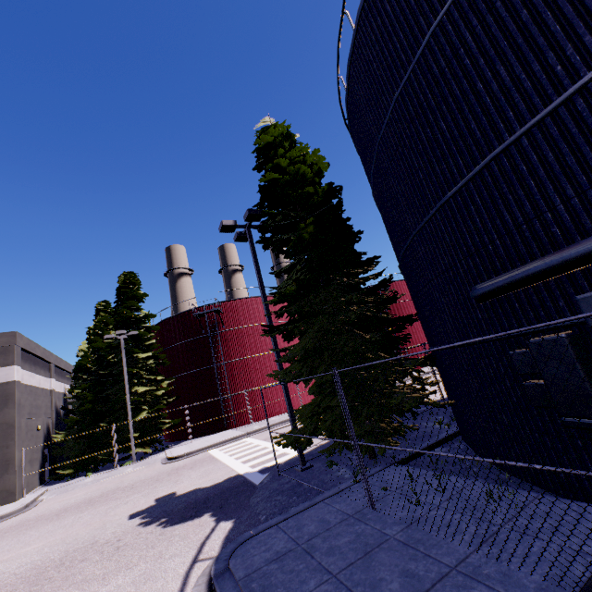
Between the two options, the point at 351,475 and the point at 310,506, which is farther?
the point at 351,475

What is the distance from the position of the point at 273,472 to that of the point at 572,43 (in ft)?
43.6

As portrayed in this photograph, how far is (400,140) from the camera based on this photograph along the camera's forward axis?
771 cm

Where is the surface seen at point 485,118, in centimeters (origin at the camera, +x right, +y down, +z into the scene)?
(342, -320, 536)

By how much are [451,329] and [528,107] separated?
185 inches

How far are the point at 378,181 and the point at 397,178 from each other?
1.63m

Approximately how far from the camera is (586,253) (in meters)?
3.98

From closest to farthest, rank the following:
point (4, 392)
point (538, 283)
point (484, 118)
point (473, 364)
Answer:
point (538, 283) < point (484, 118) < point (473, 364) < point (4, 392)

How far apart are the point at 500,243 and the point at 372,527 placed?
232 inches

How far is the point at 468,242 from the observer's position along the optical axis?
618cm

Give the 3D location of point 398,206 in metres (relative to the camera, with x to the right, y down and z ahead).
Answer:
(3.01, -2.63, 8.73)

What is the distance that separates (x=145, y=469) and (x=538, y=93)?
80.8 feet

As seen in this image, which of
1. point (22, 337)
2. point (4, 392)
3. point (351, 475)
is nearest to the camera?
point (351, 475)

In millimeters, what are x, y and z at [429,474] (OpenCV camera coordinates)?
(3284, 4375, 7273)

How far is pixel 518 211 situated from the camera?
16.6 ft

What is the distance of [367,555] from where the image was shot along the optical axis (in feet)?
16.1

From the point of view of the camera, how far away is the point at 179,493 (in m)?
12.0

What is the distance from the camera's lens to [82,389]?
2516 centimetres

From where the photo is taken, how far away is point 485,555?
13.9 feet

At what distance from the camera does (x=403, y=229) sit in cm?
880

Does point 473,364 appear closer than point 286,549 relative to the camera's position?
No

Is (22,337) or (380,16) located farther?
(22,337)

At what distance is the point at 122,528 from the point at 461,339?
12.1 metres
